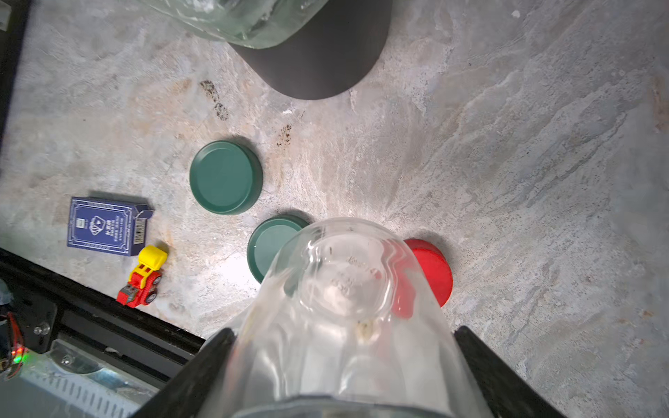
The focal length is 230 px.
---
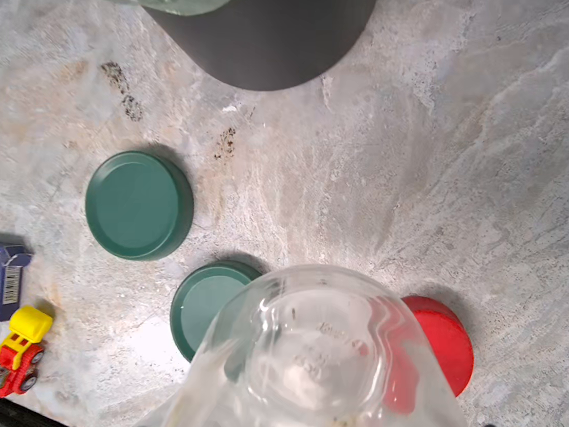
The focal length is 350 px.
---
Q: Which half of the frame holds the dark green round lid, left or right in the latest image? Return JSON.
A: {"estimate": "left"}
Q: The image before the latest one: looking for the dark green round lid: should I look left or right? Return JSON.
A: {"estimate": "left"}
